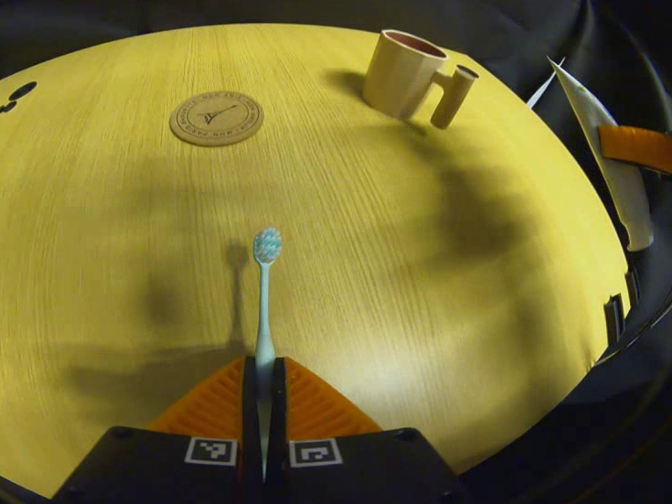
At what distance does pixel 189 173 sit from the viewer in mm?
202

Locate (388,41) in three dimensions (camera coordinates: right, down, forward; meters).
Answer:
(0.070, -0.237, 0.224)

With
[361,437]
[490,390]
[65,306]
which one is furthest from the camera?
[490,390]

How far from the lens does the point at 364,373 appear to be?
17.4 cm

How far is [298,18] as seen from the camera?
38.7 cm

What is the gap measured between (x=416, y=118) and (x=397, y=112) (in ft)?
0.12

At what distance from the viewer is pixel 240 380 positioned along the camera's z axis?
0.367 feet

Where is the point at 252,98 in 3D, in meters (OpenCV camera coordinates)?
(-0.080, -0.184, 0.260)

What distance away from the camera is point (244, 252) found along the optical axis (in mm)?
188

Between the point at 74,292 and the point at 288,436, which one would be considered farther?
the point at 74,292

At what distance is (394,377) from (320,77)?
37.1 cm

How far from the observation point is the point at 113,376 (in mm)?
125

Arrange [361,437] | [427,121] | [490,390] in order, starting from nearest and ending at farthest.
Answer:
[361,437]
[490,390]
[427,121]

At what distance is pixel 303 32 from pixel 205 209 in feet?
1.49

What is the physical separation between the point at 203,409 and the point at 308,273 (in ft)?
0.41

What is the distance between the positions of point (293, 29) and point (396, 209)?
452 mm

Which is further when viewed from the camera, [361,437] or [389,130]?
[389,130]

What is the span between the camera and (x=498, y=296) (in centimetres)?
23.2

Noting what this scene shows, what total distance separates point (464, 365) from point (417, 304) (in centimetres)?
7.1

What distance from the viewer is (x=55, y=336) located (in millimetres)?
118

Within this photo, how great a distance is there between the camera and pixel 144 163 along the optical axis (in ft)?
0.64

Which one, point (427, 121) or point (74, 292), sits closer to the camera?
point (74, 292)

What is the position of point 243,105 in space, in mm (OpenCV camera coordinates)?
(-86, -169, 251)
